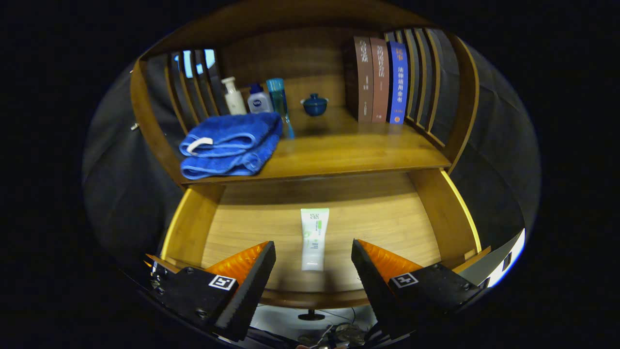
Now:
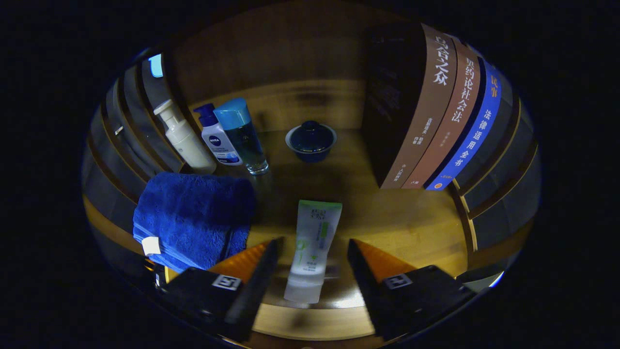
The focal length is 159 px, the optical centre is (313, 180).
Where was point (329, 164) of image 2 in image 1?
[326, 117]
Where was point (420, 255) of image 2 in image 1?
[394, 146]
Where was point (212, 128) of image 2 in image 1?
[257, 95]
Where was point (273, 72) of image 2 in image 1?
[291, 72]
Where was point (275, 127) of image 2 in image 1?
[290, 106]
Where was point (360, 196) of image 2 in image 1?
[346, 125]
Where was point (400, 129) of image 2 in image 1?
[356, 84]
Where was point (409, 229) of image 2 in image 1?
[380, 135]
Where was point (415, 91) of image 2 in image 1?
[356, 66]
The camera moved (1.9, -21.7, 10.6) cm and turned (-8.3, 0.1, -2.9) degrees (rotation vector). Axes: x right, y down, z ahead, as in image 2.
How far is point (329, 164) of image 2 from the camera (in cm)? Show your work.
Same point in image 1: (326, 117)
Lens distortion: too large to triangulate
Depth by eye ≈ 25.5 cm
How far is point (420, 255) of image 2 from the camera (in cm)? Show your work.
Same point in image 1: (394, 146)
Lens distortion: too large to triangulate
Depth by eye ≈ 14.9 cm
